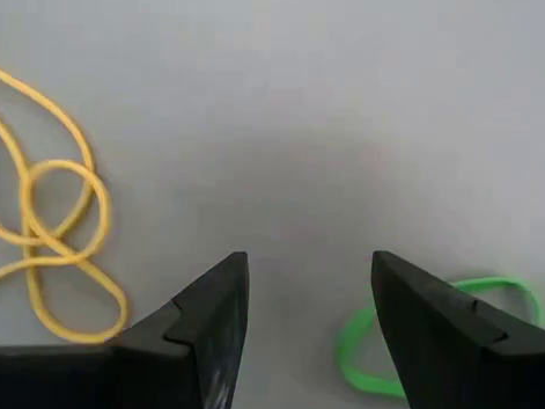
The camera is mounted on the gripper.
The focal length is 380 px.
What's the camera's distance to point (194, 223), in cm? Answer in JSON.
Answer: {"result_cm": 11.4}
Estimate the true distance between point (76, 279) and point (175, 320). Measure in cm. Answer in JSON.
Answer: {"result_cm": 6.8}
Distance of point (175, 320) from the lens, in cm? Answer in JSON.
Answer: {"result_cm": 6.5}
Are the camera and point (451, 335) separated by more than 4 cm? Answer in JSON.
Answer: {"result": true}
